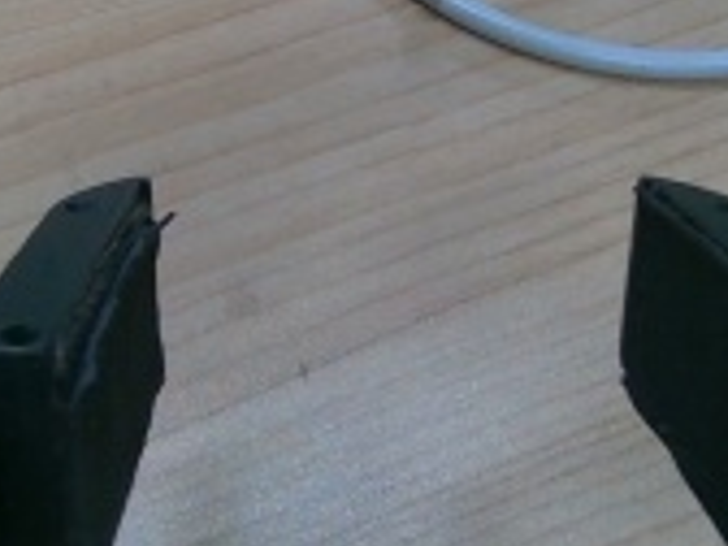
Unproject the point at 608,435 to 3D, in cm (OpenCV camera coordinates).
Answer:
(3.7, 2.5, 15.1)

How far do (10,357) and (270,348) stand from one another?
8.6 centimetres

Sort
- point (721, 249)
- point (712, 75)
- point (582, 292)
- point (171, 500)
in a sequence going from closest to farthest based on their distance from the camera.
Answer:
point (721, 249)
point (171, 500)
point (582, 292)
point (712, 75)

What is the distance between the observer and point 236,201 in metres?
0.166

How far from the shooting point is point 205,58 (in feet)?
0.591

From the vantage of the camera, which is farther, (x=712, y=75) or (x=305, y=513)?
(x=712, y=75)

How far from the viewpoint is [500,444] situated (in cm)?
14.9

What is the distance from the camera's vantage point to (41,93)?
0.174m

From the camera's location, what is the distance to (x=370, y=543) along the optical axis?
0.463ft

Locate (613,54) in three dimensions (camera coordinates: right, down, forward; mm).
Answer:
(47, -42, 181)

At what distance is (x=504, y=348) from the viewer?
15.6 cm

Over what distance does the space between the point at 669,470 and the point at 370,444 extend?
0.045 meters

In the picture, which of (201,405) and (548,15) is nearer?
(201,405)

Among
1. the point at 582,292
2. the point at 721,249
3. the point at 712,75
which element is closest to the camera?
the point at 721,249

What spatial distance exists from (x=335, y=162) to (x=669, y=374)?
0.290 ft

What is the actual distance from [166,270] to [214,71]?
0.144 feet

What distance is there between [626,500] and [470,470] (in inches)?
0.92

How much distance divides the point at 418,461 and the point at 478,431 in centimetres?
1.1

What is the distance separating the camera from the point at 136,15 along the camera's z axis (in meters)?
0.184

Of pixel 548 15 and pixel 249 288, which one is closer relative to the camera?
pixel 249 288

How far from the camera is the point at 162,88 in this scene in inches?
6.95

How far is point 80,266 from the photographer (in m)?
0.080

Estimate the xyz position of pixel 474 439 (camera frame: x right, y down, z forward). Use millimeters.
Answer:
(17, 25, 149)
